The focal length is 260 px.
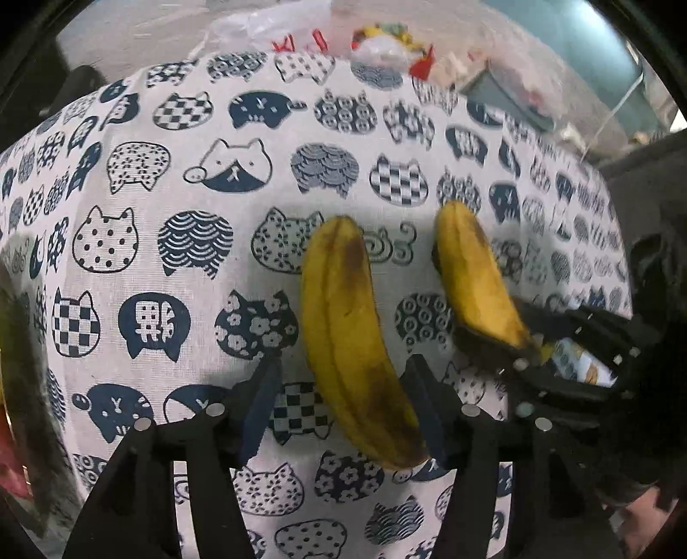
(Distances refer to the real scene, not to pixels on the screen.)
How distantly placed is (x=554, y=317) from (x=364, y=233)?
131mm

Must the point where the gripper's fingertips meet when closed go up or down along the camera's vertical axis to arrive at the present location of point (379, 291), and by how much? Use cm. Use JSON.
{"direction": "up", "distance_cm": 3.4}

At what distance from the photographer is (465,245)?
135 mm

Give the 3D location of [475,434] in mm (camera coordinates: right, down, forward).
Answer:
(40, 43, 62)

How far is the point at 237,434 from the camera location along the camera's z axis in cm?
6.7

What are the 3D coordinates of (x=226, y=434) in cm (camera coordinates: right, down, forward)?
(-3.6, 4.5, 6.7)

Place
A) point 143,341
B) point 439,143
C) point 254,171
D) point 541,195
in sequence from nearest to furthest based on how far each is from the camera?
point 143,341
point 254,171
point 439,143
point 541,195

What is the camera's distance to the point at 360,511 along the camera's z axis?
0.116 metres

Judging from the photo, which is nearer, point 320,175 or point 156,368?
point 156,368

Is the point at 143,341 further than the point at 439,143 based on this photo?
No

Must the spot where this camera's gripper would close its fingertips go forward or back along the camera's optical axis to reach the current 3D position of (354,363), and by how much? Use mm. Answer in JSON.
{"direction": "back", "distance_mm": 27}

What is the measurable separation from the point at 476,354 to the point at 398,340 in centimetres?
4.5

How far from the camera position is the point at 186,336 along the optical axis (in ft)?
0.356

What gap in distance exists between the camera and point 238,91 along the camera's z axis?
0.125 metres

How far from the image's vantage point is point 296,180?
137mm

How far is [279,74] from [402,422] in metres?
0.216

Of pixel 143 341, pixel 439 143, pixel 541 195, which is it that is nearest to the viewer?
pixel 143 341

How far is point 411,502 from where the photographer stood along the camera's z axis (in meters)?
0.123

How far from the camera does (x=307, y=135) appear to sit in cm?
13.9

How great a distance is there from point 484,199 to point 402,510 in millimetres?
225

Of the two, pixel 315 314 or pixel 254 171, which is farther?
pixel 254 171

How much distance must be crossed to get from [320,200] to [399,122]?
0.274 ft

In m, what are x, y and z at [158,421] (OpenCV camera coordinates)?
(-0.090, 0.064, 0.094)

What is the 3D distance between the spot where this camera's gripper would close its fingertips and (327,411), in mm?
29

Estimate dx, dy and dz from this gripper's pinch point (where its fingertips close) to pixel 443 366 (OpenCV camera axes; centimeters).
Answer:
(6.3, 1.2, 1.9)

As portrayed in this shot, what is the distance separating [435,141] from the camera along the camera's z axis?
0.160 metres

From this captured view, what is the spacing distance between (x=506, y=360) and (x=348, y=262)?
0.089m
